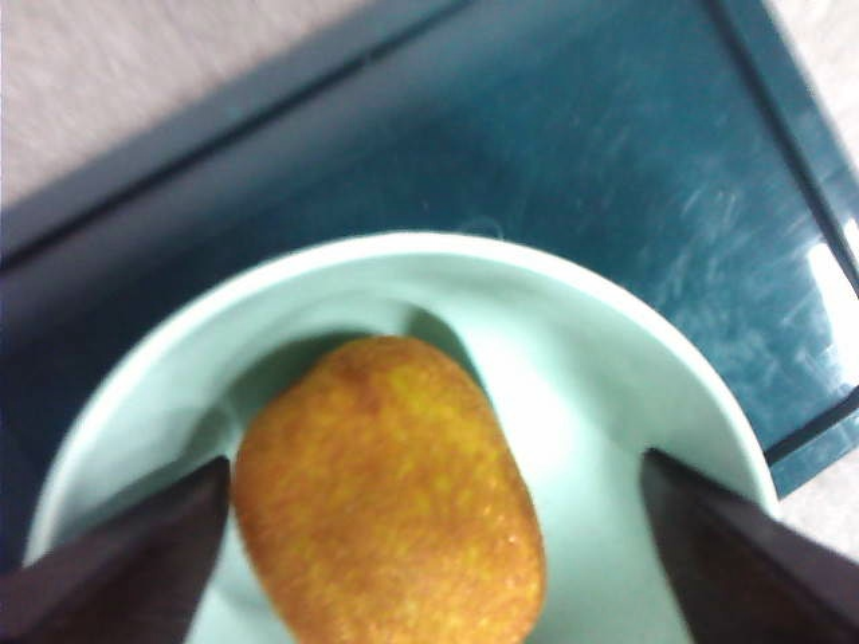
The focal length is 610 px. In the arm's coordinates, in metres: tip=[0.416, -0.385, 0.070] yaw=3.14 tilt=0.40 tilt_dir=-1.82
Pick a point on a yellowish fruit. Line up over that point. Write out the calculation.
Yellowish fruit: at (391, 490)
Where the gripper would land: (444, 469)
Error right in the image ≈ -0.011 m
Error up in the image ≈ -0.001 m
Image right, in the arm's axes = (cos(yaw), sin(yaw)) = (cos(3.14), sin(3.14)) = (-1.000, 0.002)
Image up, in the arm's axes = (-sin(yaw), cos(yaw)) = (-0.002, -1.000)
Move = error right · image right + error up · image up = -0.011 · (-1.000, 0.002) + (-0.001) · (-0.002, -1.000) = (0.011, 0.001) m
Target = tip + move = (0.416, -0.385) + (0.011, 0.001) = (0.427, -0.384) m
Distance to move = √(0.011² + 0.001²) = 0.011 m
Lined up before moving (within 0.02 m)? 0.011 < 0.02, so yes
